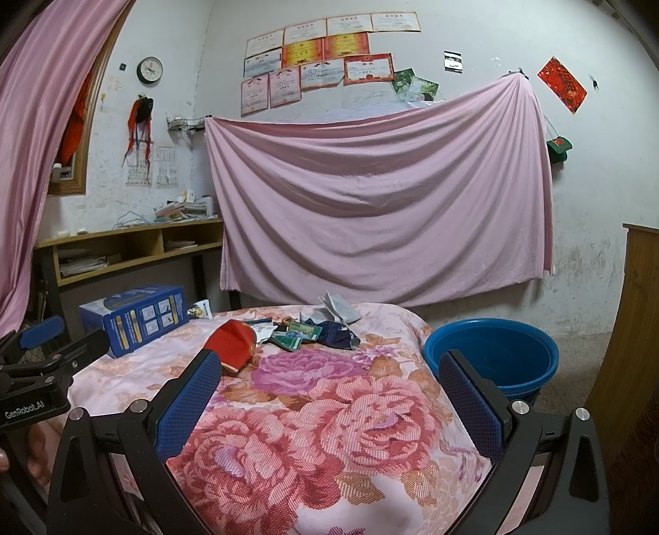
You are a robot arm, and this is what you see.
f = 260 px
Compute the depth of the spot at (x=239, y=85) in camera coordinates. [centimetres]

131.0

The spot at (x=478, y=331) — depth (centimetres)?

49.3

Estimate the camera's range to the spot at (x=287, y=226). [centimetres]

129.1

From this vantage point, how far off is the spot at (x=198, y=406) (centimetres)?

7.8

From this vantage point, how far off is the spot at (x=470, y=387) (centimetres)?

7.4

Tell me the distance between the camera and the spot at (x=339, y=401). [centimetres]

22.7

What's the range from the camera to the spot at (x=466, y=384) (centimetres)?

7.7

